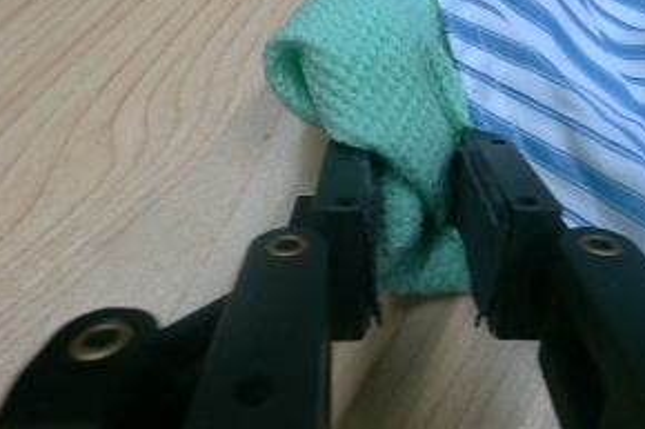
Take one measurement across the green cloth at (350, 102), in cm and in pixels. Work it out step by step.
True span ≈ 4.0 cm
Edge pixels: (285, 102), (465, 104)
Span in the image = √((465 − 285)² + (104 − 102)²) = 180 px
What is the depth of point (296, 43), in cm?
9.3
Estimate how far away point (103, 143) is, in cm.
11.6
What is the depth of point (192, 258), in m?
0.10
